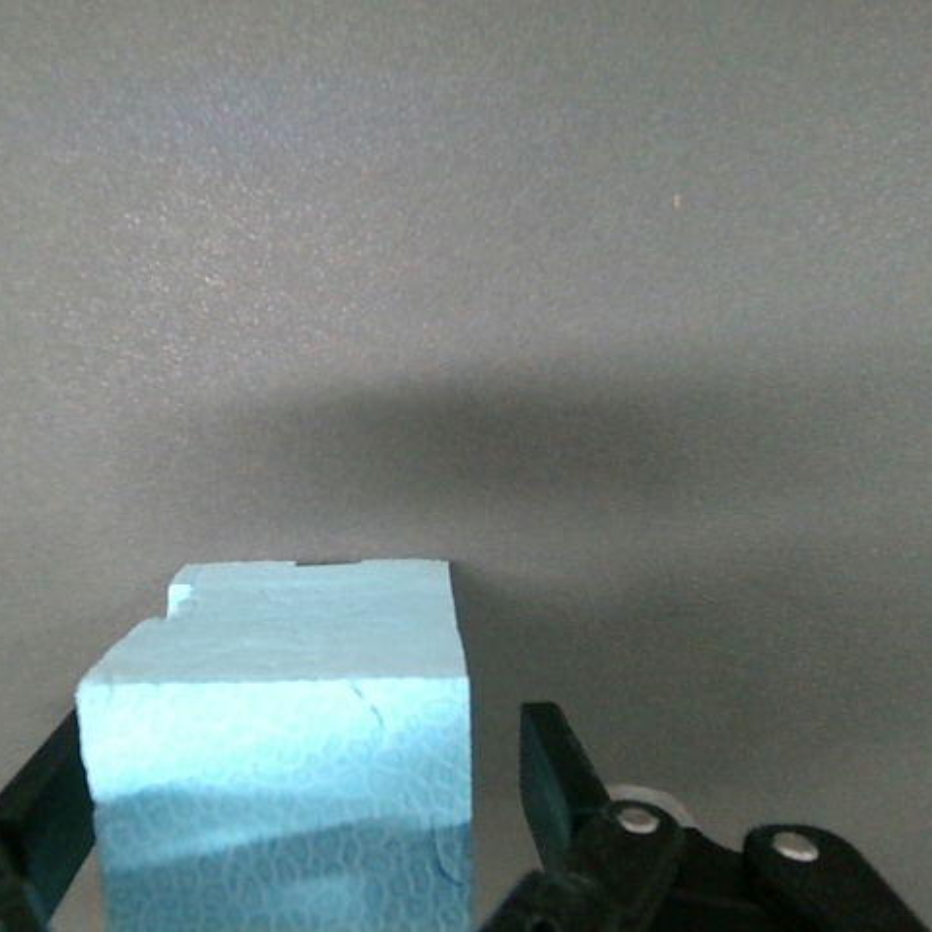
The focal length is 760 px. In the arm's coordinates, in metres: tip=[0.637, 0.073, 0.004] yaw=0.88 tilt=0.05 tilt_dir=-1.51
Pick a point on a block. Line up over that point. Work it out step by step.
Block: at (276, 729)
Going straight down, the gripper lands at: (320, 758)
Offset right in the image ≈ -0.001 m
Offset up in the image ≈ 0.032 m
Image right, in the arm's axes = (cos(yaw), sin(yaw)) = (cos(0.88), sin(0.88)) = (0.637, 0.771)
Image up, in the arm's axes = (-sin(yaw), cos(yaw)) = (-0.771, 0.637)
Move = offset right · image right + offset up · image up = -0.001 · (0.637, 0.771) + 0.032 · (-0.771, 0.637) = (-0.025, 0.020) m
Goal = tip + move = (0.637, 0.073) + (-0.025, 0.020) = (0.612, 0.093) m
Distance to move = √((-0.025)² + 0.020²) = 0.032 m
Already lined up (within 0.02 m)? 0.032 ≥ 0.02, so no
